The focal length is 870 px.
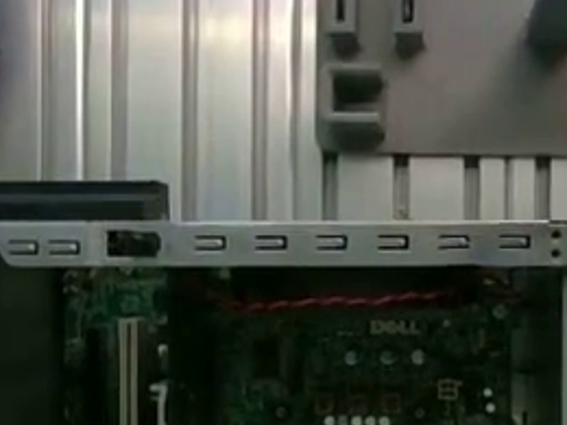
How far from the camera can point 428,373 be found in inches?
17.92

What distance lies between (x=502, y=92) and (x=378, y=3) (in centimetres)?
8.4

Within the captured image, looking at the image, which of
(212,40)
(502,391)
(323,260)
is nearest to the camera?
(323,260)

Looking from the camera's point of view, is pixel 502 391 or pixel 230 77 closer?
pixel 502 391

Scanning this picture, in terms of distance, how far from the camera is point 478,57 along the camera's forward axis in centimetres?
47.5

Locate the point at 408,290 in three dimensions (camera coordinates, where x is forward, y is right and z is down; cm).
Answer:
(45.8, 6.7, 4.2)

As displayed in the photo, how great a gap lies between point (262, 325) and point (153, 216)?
5.31 inches

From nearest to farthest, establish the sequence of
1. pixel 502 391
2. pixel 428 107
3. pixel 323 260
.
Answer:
1. pixel 323 260
2. pixel 502 391
3. pixel 428 107

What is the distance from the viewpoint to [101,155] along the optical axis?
0.515 m

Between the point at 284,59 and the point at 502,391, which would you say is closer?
the point at 502,391

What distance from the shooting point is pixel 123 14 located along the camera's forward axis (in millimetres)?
521

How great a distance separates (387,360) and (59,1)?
0.899 ft

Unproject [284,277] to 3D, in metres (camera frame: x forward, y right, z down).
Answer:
(0.471, 0.001, 0.035)

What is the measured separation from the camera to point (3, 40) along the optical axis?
0.531 m

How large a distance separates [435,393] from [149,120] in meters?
0.221

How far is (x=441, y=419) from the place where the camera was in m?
0.451

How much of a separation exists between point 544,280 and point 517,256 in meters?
0.073

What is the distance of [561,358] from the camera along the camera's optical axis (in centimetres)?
31.1

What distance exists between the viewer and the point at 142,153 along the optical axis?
51.1 cm

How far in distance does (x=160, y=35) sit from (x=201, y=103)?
45 mm

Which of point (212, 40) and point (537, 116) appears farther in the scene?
point (212, 40)

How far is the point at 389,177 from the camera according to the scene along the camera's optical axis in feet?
1.587

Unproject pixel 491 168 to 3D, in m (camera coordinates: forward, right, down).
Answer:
(0.474, 0.115, -0.025)
